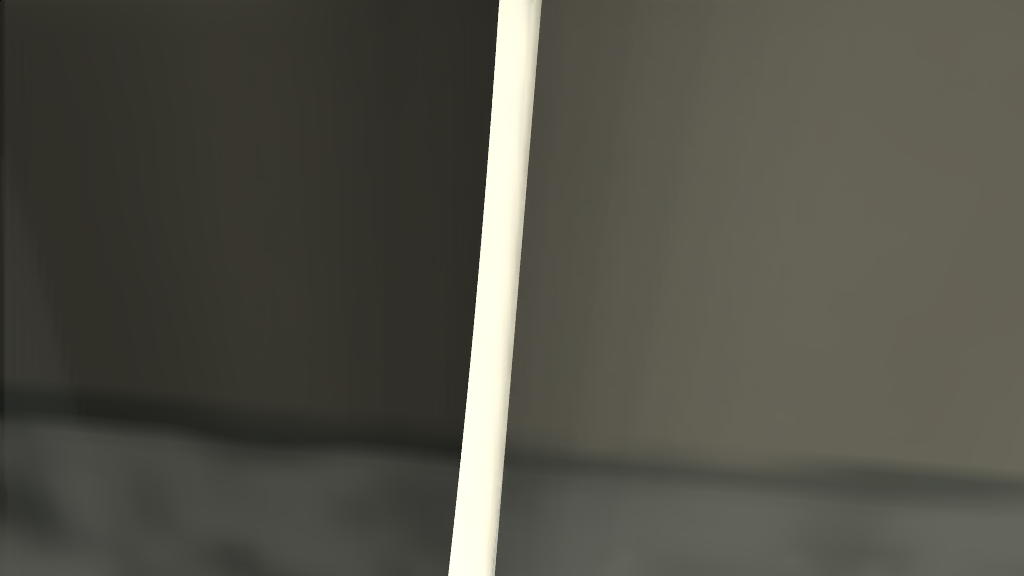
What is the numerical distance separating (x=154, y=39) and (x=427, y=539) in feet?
0.316

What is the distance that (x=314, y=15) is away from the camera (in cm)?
9.7

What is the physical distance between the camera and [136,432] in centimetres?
13.5

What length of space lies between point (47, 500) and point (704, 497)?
12.3 cm

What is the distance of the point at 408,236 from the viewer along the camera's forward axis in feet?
0.368

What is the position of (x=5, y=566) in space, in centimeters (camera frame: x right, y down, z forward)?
(-10.3, 5.7, 15.5)

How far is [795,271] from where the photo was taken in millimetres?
111

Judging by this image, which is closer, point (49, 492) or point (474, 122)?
point (474, 122)

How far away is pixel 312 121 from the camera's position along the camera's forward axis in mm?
104

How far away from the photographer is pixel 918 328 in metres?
0.115

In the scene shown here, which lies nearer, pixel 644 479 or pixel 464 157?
pixel 464 157

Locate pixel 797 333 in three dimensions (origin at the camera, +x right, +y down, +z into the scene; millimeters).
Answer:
(44, 7, 116)

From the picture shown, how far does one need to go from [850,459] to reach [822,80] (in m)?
0.065

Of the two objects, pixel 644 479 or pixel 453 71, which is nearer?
pixel 453 71

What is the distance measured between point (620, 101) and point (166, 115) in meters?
0.062

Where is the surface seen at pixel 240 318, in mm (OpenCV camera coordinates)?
(-43, 5, 121)

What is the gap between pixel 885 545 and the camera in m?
0.137

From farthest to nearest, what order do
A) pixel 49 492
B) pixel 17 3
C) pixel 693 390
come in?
pixel 49 492 → pixel 693 390 → pixel 17 3

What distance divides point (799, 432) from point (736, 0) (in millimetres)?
70

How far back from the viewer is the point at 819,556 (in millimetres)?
140

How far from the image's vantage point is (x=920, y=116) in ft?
0.325

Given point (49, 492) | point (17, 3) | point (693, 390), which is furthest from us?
point (49, 492)

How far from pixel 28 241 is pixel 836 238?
0.120m
